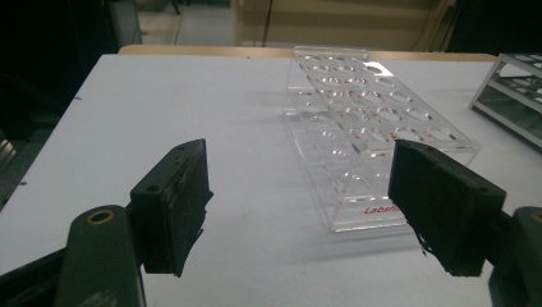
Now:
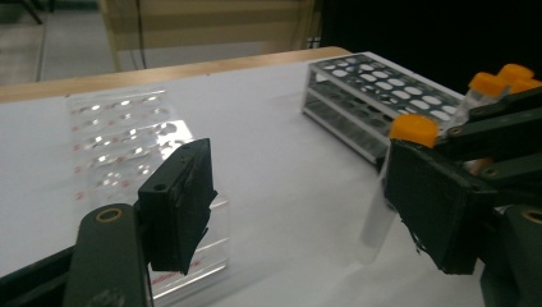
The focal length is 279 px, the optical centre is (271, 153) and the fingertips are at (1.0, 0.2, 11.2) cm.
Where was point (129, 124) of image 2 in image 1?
[351, 73]
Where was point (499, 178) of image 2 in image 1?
out of view
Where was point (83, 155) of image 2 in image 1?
[326, 87]
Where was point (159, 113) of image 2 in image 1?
[370, 70]
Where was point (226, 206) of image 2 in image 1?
[476, 151]
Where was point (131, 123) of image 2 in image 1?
[351, 72]
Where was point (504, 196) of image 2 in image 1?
out of view
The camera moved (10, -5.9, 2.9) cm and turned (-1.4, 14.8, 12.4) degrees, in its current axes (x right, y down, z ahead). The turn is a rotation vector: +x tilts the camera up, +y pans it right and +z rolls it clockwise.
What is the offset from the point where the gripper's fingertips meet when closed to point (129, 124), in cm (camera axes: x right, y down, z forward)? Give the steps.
Same point in image 1: (351, 73)
Lens distortion: small
Without the rotation = (351, 73) rotated by (1.4, -14.8, -12.4) degrees = (259, 61)
Disparity in x = 259 − 129 = 130 px
Pixels from centre = 259 − 271 = -12 px
Depth = (focal length × move right − pixels from centre × move ahead) / disparity = (279 × 10 − (-12) × 2.9) / 130 = (2790 − (-34.8)) / 130 = 2824.8 / 130 = 21.7 cm
Right of the camera = (x − centre x) × depth / focal length = (129 − 271) × 21.7 / 279 = -11.0 cm
Down from the camera = (y − centre y) × depth / focal length = (124 − 153) × 21.7 / 279 = -2.3 cm
From the fingertips = (right, down, depth) − fingertips = (-11.0, -2.3, 21.7) − (1.0, 0.2, 11.2) = (-12.0, -2.5, 10.5) cm
Would closing now pinch that exact spot? no
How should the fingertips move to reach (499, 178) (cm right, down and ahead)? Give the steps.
Same point in image 1: out of view, so can't triangulate
Depth by eye ≈ 12.3 cm
Right of the camera = (x − centre x) × depth / focal length = (499 − 271) × 12.3 / 279 = 10.1 cm
Down from the camera = (y − centre y) × depth / focal length = (178 − 153) × 12.3 / 279 = 1.1 cm
From the fingertips = (right, down, depth) − fingertips = (10.1, 1.1, 12.3) − (1.0, 0.2, 11.2) = (9.1, 0.9, 1.1) cm
Would closing now pinch that exact spot? no
